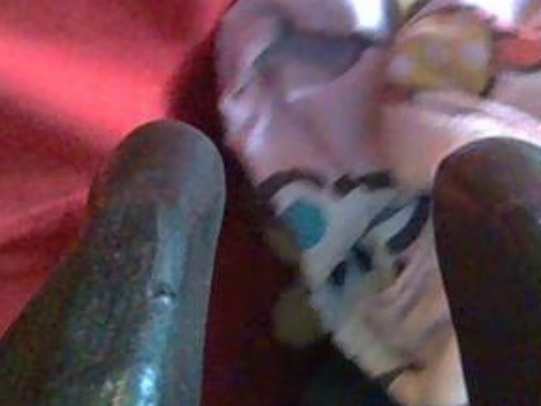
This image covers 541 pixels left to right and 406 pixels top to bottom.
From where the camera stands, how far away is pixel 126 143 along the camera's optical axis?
97 mm

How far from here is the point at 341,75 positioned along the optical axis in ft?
1.301

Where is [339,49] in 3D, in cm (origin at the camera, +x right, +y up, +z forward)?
(3.7, 8.4, 40.2)

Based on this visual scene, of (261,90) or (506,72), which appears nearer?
(506,72)

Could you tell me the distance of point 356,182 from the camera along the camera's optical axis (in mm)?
380

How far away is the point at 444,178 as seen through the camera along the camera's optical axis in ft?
0.326

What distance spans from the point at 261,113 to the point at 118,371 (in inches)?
13.49

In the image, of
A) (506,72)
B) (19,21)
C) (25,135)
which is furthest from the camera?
(506,72)

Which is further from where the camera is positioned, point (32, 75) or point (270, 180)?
point (270, 180)

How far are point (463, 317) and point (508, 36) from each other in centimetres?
27.9

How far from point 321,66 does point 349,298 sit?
5.07 inches

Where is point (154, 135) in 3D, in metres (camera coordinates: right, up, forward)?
(-0.015, 0.009, 0.097)

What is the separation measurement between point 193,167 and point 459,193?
33 millimetres

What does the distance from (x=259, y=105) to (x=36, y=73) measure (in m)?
0.149

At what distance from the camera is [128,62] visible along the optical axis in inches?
12.80

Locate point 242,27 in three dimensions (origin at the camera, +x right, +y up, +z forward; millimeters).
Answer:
(-16, 95, 398)

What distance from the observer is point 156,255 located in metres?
0.069

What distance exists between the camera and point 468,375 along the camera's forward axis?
0.092m

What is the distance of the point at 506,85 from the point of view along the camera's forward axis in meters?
0.342

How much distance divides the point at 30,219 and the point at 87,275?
0.920 ft

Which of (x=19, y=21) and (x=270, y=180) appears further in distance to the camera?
(x=270, y=180)

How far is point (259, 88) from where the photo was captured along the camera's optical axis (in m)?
0.401

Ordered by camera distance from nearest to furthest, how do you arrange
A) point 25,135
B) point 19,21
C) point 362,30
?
point 19,21 < point 25,135 < point 362,30
